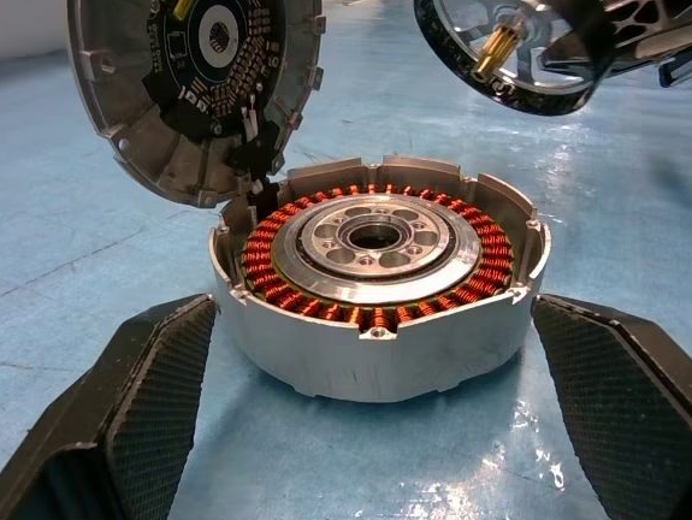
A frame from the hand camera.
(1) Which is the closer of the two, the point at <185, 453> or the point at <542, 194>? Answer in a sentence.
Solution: Between the point at <185, 453> and the point at <542, 194>, the one closer to the camera is the point at <185, 453>.
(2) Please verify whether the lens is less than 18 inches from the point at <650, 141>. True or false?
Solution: true
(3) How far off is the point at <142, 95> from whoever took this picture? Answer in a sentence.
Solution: From the lens, the point at <142, 95> is about 4.4 inches away.
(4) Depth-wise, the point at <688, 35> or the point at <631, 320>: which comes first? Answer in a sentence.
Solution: Comparing the point at <688, 35> with the point at <631, 320>, the nearer to the camera is the point at <631, 320>.
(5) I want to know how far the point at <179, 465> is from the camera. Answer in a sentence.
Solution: The distance from the camera to the point at <179, 465> comes out to 3.3 inches.
